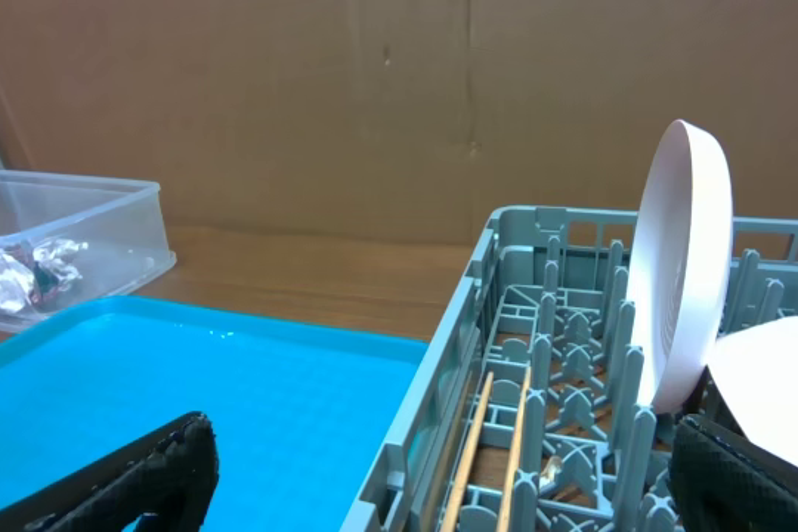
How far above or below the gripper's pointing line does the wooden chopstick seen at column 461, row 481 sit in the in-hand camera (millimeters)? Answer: Offset is 162 millimetres down.
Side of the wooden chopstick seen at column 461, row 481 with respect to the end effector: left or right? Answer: That's right.
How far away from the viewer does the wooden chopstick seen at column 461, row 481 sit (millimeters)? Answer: It's 281 millimetres away.
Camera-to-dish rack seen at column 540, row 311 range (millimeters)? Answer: Close to 420 millimetres.
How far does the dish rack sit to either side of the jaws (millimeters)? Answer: 84 millimetres right, more or less.
